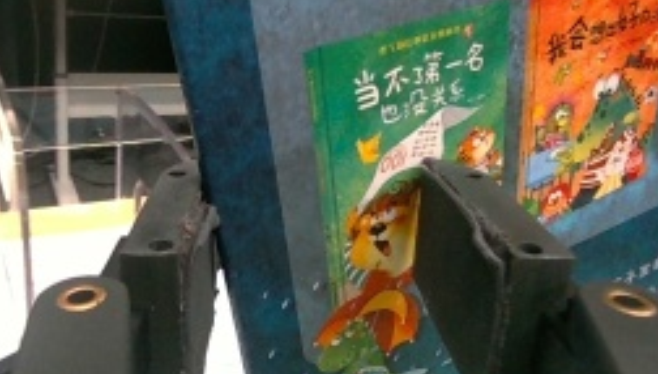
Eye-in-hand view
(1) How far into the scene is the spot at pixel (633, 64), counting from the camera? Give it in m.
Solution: ~0.156 meters.
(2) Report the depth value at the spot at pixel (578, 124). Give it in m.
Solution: ~0.153 meters.
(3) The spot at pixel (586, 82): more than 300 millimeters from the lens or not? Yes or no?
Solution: No.
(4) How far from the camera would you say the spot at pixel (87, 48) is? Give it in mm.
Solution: ~1791 millimeters.
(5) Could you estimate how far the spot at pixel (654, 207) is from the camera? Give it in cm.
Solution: ~18.2 centimeters.
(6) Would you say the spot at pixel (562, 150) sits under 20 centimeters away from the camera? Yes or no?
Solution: Yes.
